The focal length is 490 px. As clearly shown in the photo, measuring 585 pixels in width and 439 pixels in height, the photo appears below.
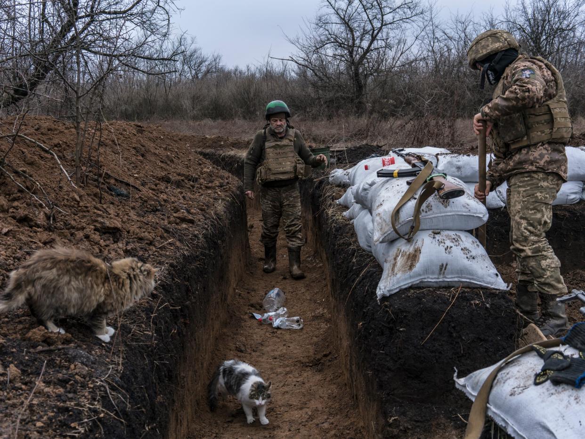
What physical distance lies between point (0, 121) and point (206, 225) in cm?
244

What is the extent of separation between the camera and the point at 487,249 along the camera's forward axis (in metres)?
6.35

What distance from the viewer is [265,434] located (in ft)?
13.2

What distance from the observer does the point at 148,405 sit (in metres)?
2.82

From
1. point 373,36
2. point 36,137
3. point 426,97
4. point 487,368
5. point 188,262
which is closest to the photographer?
point 487,368

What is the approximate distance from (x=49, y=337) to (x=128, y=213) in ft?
8.20

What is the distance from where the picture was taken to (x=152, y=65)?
7172 millimetres

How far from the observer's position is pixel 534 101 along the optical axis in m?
3.69

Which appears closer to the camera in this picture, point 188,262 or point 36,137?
point 188,262

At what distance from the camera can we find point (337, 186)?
8375 mm

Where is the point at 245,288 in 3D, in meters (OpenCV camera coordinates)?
(-0.72, 1.06, 7.55)

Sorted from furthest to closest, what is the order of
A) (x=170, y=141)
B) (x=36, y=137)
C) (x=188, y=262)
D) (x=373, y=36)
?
(x=373, y=36) > (x=170, y=141) > (x=36, y=137) > (x=188, y=262)

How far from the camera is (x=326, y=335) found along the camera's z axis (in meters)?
5.84

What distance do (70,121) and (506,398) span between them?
7.28 meters

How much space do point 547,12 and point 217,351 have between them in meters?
17.4

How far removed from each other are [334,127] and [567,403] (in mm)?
13887

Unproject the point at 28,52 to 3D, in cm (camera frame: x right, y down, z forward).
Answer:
(-248, -156, 464)

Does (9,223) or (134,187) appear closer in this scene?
(9,223)

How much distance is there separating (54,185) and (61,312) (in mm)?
2422

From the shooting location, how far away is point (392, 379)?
10.9 ft

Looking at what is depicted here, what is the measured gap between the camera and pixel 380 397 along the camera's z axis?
3.35 metres

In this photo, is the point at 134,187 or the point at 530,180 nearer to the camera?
the point at 530,180

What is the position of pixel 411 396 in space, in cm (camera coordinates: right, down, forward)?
(79, 117, 327)
